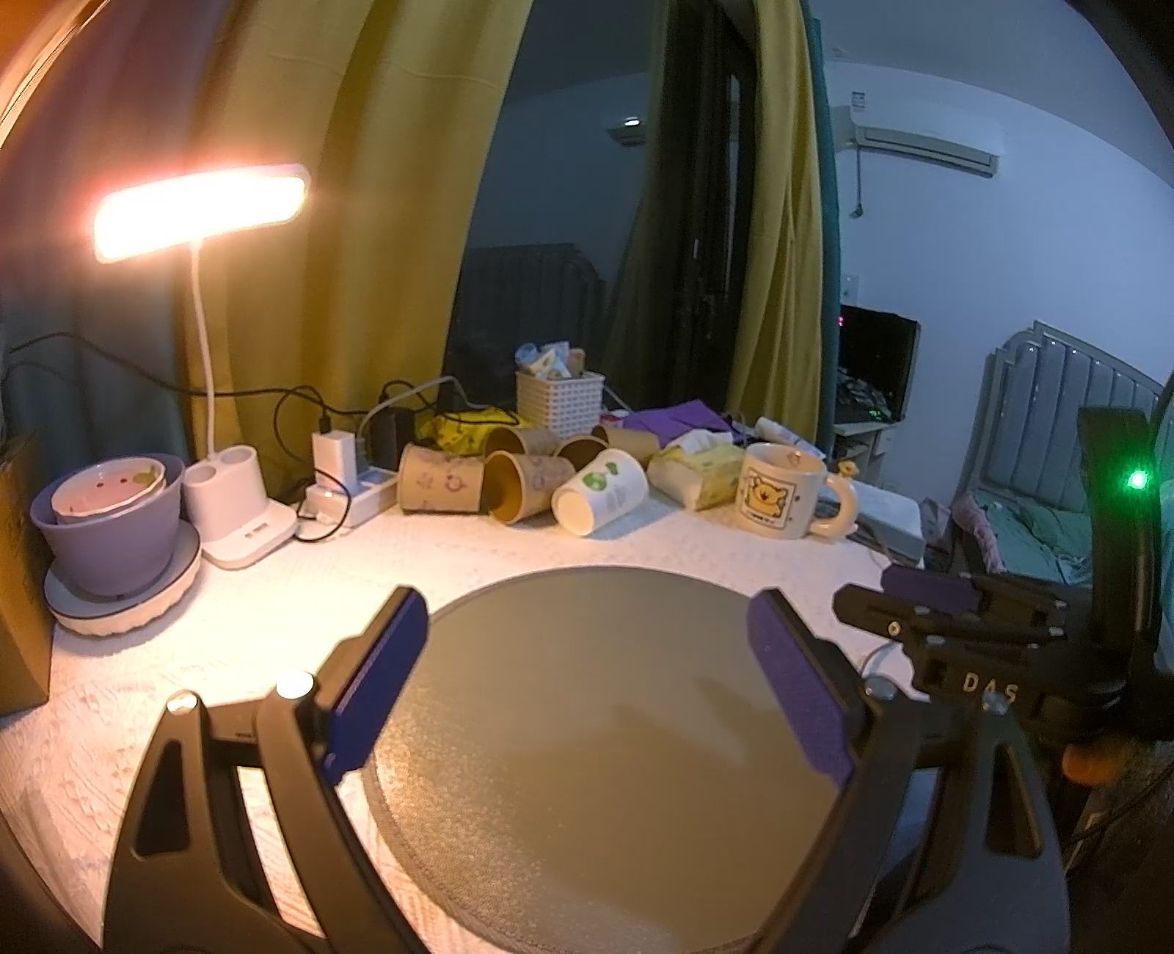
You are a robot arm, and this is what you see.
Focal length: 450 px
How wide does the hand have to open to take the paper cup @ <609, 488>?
Roughly 5.7 cm.
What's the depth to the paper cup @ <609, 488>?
43.3 cm, roughly.
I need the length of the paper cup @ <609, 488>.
Maybe 10.1 cm.
